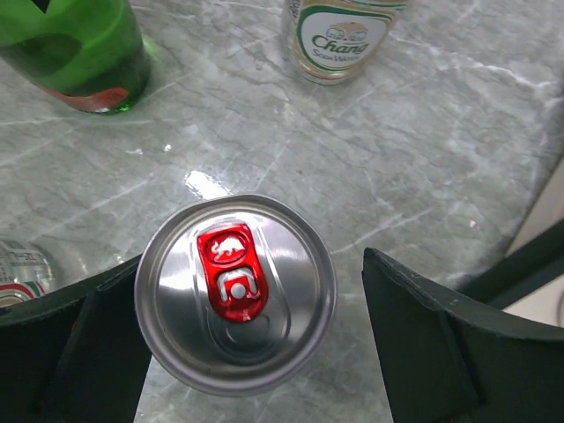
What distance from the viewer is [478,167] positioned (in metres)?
0.246

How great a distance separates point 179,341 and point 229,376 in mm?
16

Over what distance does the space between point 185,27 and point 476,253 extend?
0.255 m

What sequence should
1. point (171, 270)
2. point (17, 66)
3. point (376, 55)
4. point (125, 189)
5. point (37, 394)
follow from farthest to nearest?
point (376, 55)
point (125, 189)
point (17, 66)
point (171, 270)
point (37, 394)

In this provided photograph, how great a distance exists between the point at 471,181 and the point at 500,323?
19.9 centimetres

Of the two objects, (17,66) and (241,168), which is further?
(241,168)

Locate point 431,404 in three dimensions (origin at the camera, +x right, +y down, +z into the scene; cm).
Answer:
(3.6, 4.6, 8.2)

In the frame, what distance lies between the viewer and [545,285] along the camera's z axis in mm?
183

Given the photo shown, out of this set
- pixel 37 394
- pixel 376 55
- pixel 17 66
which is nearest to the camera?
pixel 37 394

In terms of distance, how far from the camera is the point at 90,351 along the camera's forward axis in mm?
86

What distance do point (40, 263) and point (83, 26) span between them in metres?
0.125

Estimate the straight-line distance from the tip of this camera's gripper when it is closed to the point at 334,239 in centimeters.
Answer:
8.9

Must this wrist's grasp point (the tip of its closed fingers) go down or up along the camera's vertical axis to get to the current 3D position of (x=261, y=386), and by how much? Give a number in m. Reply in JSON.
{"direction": "down", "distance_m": 0.027}

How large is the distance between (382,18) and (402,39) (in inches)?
3.73

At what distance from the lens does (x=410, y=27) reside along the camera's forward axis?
254mm

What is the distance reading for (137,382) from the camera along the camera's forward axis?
115 mm

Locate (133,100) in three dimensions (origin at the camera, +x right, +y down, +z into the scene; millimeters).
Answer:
(-95, -72, 220)

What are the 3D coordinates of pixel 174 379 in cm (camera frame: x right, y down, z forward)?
(-6.4, 10.0, 20.8)

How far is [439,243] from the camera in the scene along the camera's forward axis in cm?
23.6

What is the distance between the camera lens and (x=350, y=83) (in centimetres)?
24.4

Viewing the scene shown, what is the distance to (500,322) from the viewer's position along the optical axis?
0.239 ft

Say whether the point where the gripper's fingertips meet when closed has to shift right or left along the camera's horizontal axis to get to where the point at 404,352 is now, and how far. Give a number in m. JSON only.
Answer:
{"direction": "right", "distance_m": 0.042}

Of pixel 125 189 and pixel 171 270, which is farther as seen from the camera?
pixel 125 189

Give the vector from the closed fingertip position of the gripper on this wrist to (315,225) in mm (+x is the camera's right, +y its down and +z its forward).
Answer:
(29, -10, 79)

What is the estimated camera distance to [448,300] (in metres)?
0.089

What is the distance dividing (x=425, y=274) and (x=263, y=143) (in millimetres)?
140

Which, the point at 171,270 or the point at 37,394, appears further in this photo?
the point at 171,270
